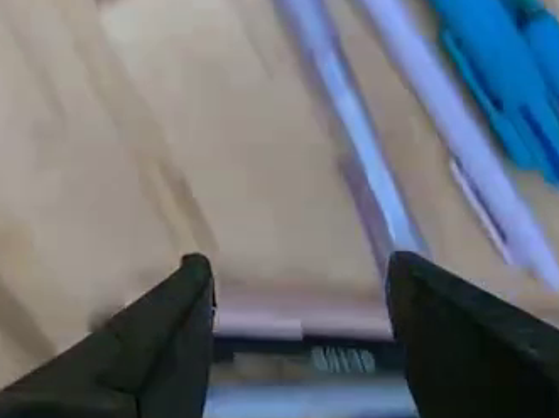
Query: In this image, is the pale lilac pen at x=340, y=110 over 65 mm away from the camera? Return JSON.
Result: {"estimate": true}
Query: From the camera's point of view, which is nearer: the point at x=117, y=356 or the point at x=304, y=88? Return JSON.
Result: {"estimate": "point at x=117, y=356"}
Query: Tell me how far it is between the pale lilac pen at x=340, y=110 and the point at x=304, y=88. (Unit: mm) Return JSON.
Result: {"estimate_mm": 12}
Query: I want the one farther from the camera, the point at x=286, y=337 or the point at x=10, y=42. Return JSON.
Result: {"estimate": "point at x=286, y=337"}
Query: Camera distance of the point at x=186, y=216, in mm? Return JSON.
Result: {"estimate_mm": 159}
